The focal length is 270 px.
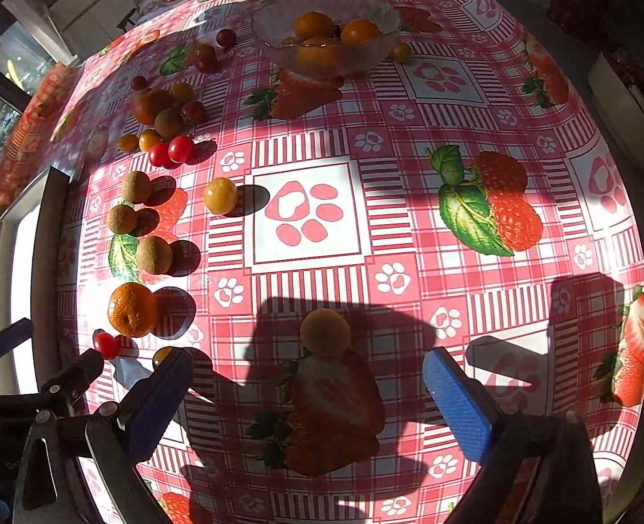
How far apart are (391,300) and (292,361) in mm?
66

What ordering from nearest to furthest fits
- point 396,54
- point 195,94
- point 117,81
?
point 396,54
point 195,94
point 117,81

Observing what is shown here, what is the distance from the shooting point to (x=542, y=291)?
0.457 ft

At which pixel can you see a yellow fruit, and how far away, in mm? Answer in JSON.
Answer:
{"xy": [324, 333], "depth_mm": 134}

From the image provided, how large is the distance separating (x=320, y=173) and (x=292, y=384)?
132mm

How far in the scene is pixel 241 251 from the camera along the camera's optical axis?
0.166m

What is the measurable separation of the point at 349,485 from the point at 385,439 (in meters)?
0.040

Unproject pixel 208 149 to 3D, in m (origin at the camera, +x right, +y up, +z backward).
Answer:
(-0.087, 0.089, -0.188)

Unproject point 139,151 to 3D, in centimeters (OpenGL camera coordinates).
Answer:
(-17.0, 10.7, -20.1)

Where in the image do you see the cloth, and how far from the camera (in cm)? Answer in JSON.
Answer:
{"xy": [491, 115], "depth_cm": 17.1}

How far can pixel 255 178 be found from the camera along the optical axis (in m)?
0.177

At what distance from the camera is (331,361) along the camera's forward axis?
5.77 inches

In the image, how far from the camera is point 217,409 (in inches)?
5.75

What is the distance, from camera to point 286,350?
0.495 ft

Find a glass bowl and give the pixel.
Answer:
[358, 59]

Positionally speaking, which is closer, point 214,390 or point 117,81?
point 214,390

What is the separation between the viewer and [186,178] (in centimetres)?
18.5

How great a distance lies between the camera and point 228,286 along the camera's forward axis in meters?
0.162

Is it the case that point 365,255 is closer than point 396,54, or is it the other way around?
point 365,255

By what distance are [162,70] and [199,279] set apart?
0.923ft
